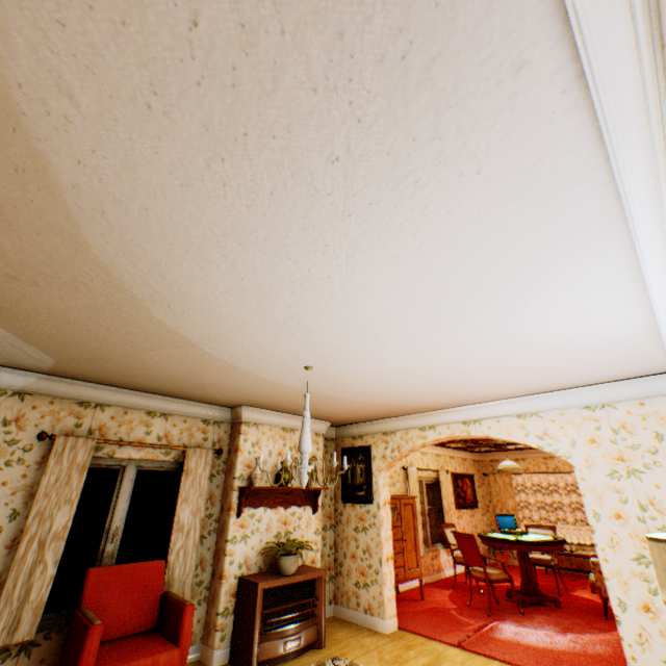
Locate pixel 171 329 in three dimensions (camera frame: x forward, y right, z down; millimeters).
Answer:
(2838, -1379, -31)

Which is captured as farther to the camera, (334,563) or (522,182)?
(334,563)

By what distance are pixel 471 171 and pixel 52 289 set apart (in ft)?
8.83

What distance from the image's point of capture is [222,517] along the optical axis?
16.1ft

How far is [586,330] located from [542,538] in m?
5.95

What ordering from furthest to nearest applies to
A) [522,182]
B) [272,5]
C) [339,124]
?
[522,182], [339,124], [272,5]

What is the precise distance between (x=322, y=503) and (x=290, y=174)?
632 cm

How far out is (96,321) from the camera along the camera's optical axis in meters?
2.71

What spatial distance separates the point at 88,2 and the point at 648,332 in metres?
3.94

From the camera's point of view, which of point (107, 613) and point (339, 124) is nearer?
point (339, 124)

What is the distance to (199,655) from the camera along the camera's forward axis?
169 inches

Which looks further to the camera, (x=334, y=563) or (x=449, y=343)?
(x=334, y=563)

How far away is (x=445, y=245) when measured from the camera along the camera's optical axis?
183 cm

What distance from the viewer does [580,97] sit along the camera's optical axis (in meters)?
1.14

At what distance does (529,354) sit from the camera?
3275 millimetres

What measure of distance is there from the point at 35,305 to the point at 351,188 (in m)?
2.54

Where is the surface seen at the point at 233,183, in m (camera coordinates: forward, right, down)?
(1.48, -0.44, -0.66)

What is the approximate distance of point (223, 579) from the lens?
4465 millimetres

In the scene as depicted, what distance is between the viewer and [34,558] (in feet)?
11.3

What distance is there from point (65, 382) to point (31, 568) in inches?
76.3

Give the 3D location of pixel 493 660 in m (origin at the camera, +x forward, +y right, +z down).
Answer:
(4.32, 2.09, 4.25)

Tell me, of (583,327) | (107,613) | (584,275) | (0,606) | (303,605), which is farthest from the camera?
(303,605)

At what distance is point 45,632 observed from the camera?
11.3 feet
